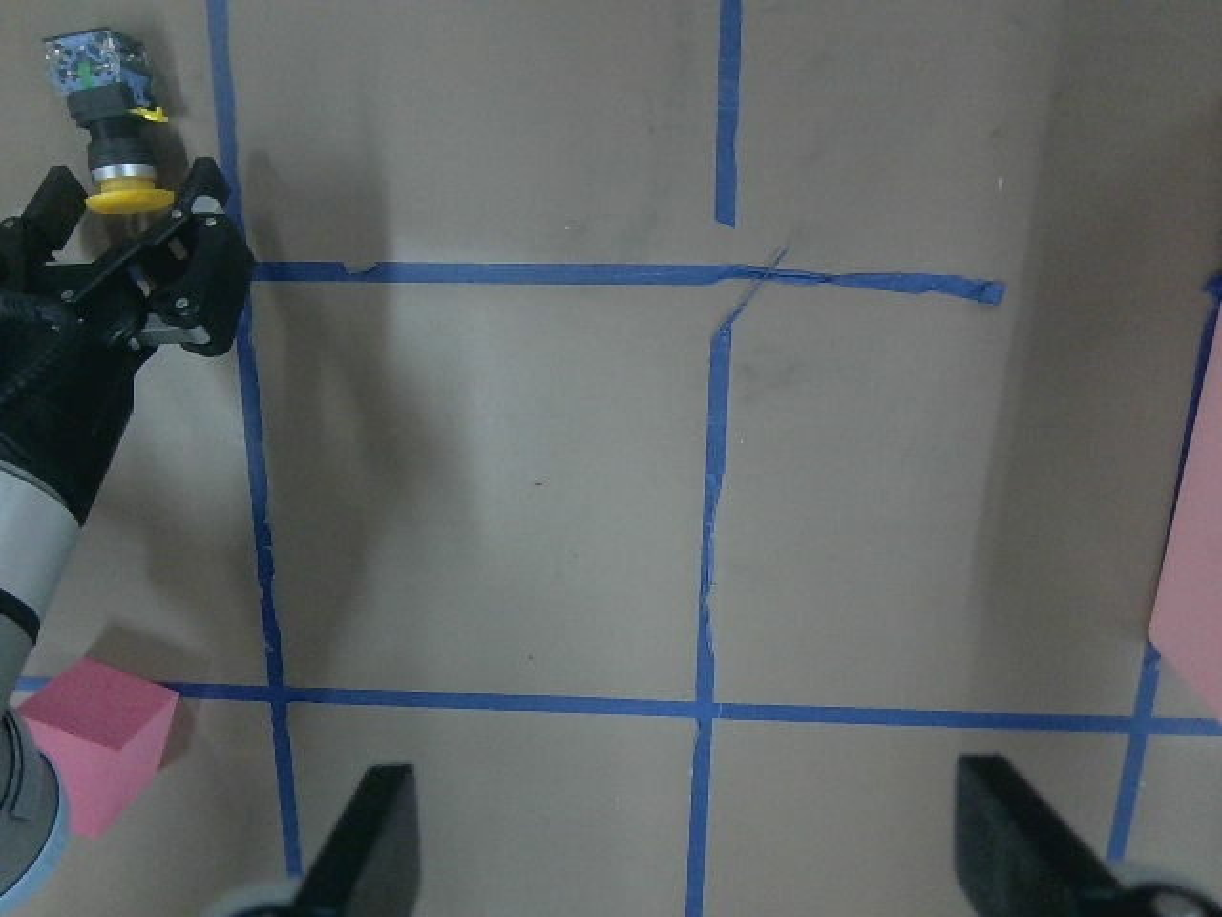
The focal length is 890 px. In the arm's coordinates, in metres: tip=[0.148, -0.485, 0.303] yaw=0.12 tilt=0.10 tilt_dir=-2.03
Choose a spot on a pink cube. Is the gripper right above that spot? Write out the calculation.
Pink cube: at (100, 721)
Going straight down, the gripper lands at: (674, 463)
Error right in the image ~ -0.307 m
Error up in the image ~ -0.128 m
Image right, in the arm's axes = (cos(yaw), sin(yaw)) = (cos(0.12), sin(0.12)) = (0.993, 0.120)
Image up, in the arm's axes = (-sin(yaw), cos(yaw)) = (-0.120, 0.993)
Move = error right * image right + error up * image up = -0.307 * (0.993, 0.120) + (-0.128) * (-0.120, 0.993) = (-0.289, -0.164) m
New position = tip + move = (0.148, -0.485) + (-0.289, -0.164) = (-0.141, -0.649) m
Length of the move = sqrt((-0.289)**2 + (-0.164)**2) = 0.332 m
Lined up (within 0.02 m)? 0.332 >= 0.02, so no
